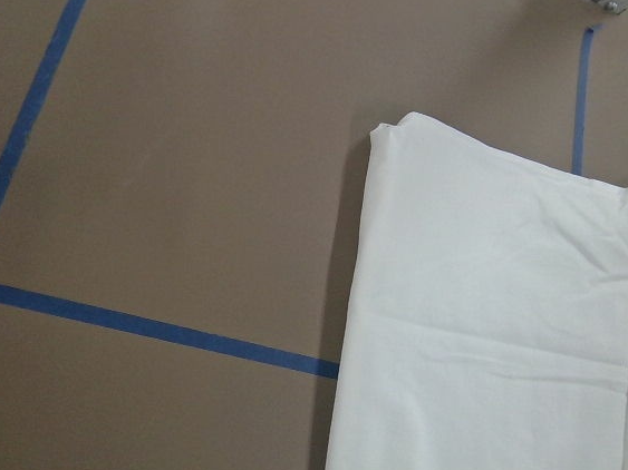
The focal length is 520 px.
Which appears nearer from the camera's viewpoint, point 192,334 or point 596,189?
point 192,334

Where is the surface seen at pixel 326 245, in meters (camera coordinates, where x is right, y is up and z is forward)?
(0.008, -0.007, 0.346)

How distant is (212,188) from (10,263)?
0.121 m

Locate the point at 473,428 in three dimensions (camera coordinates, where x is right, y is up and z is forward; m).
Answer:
(0.106, -0.129, 0.347)

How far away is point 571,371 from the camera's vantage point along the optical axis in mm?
382

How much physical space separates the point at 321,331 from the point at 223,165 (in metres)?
0.124

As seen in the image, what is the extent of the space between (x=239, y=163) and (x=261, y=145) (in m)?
0.021

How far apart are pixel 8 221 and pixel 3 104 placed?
72 millimetres

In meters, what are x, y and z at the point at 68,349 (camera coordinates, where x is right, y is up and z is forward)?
(-0.135, -0.063, 0.285)

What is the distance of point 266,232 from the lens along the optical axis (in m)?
0.334

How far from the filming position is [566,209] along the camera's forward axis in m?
0.409

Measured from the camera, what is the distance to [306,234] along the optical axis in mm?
343

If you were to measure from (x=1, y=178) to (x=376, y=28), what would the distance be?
27.9 centimetres

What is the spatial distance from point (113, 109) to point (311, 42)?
14.8 centimetres

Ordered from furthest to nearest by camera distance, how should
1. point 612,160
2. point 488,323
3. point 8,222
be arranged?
1. point 612,160
2. point 488,323
3. point 8,222

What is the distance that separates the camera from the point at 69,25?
0.325 metres

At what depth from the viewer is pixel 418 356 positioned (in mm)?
343

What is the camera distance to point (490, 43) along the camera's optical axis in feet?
1.401

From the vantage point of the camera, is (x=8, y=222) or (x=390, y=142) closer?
(x=8, y=222)

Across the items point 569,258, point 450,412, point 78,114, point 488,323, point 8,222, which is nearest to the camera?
point 8,222

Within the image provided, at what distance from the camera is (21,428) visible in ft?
0.887

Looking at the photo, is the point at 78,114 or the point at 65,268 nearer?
the point at 65,268

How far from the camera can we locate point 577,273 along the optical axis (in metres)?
0.402
